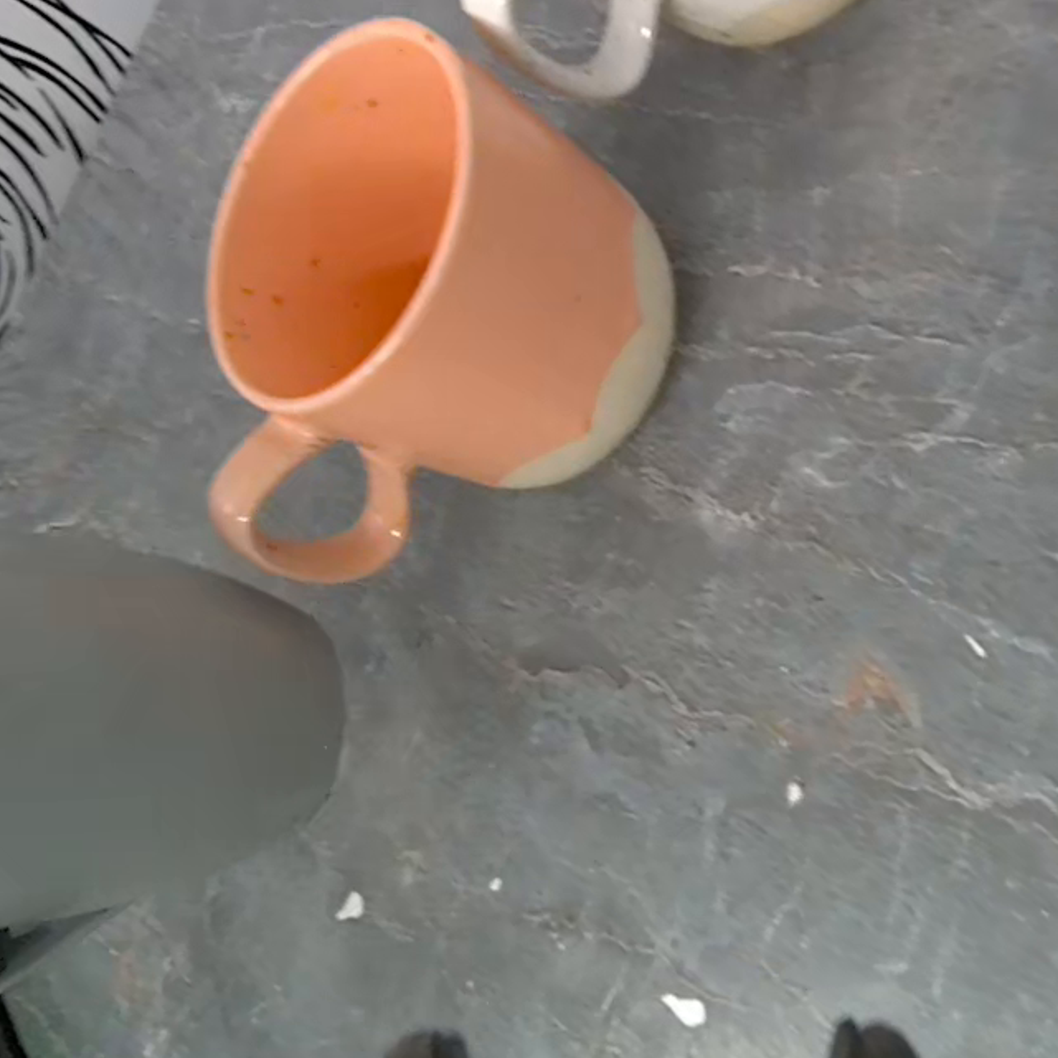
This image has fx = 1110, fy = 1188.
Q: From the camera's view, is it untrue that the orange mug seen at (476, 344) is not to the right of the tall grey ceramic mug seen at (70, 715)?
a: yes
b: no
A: a
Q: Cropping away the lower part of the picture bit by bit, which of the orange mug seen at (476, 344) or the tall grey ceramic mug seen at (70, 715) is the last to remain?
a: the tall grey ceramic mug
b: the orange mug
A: b
